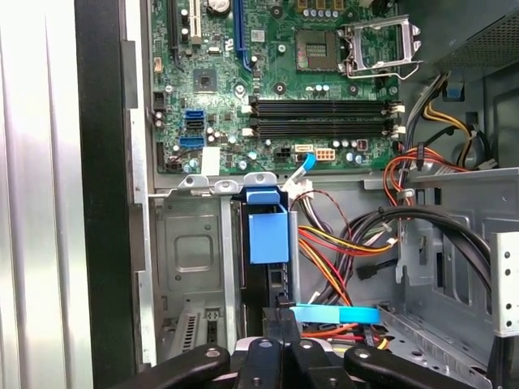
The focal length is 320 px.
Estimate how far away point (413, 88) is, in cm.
33.8
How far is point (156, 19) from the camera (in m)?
0.292
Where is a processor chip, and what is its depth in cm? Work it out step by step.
Position in the image: (316, 46)
Endpoints: (297, 50), (336, 50)
Size in the image = 336 - 297 = 39 px
Real size: about 3.9 cm
Distance from the camera = focal length * real size / size in the image = 320 * 3.9 / 39 = 32.0 cm
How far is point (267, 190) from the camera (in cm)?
16.6
